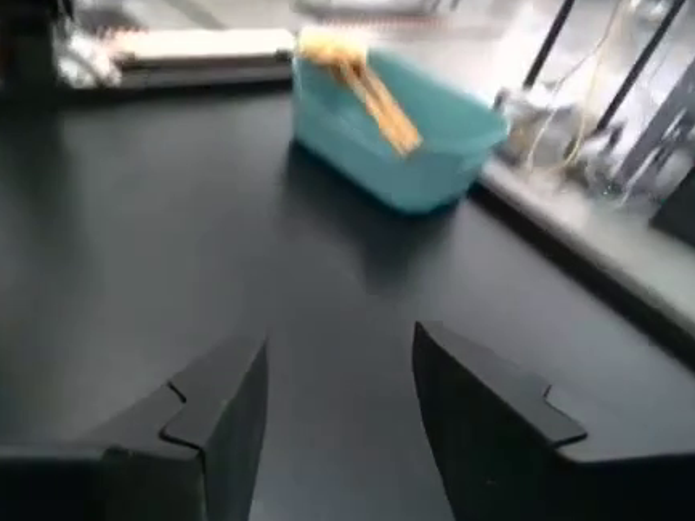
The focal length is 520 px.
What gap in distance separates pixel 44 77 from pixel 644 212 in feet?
9.008

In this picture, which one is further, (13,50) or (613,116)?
(613,116)

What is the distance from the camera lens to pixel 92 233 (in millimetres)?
371

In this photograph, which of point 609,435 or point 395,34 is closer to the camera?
point 609,435

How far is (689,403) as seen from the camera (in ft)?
1.342

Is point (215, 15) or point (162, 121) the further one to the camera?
point (215, 15)

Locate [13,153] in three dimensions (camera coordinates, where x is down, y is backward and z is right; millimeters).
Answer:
(-92, -417, -287)

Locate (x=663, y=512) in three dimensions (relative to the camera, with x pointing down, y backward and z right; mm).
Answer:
(21, -47, 27)

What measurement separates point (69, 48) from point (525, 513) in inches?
22.96

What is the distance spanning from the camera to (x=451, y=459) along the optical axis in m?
0.088

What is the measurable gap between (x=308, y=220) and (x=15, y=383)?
26.2 centimetres

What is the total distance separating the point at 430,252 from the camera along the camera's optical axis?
0.471 meters

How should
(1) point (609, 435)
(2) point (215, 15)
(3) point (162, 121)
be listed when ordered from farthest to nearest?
(2) point (215, 15)
(3) point (162, 121)
(1) point (609, 435)

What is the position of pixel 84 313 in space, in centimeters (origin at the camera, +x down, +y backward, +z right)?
(3.4, -31.6, -16.8)

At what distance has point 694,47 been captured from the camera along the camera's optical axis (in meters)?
2.550

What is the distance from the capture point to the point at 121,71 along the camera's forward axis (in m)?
0.536

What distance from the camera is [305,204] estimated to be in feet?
1.566

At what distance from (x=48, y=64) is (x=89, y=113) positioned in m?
0.057

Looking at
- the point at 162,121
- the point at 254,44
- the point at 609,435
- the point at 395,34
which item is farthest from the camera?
the point at 395,34

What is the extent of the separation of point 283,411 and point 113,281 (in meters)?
0.148

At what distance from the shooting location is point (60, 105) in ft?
1.611

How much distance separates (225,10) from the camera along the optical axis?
3072mm

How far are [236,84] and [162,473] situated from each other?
2.150 ft
